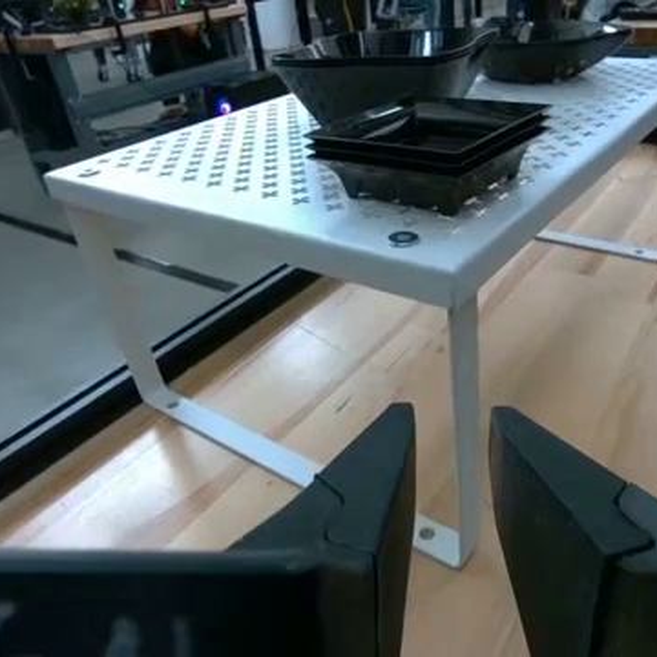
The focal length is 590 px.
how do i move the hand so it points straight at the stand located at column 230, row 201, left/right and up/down 0.081 m to the left, 0.025 m up
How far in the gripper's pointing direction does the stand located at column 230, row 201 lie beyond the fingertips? 0.141 m
